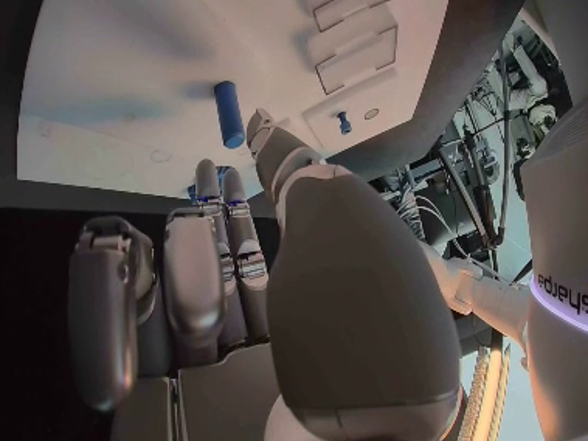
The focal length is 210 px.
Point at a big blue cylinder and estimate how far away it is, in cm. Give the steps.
Location: (231, 126)
Opposite edges: (223, 83), (235, 146)
Size in the image = √((235 − 223)² + (146 − 83)²) = 64 px
True size ≈ 4.2 cm
Distance from the camera = focal length × true size / size in the image = 210 × 4.2 / 64 = 13.8 cm
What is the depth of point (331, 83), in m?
0.16
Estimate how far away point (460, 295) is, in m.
0.40
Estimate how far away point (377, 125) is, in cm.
29.7
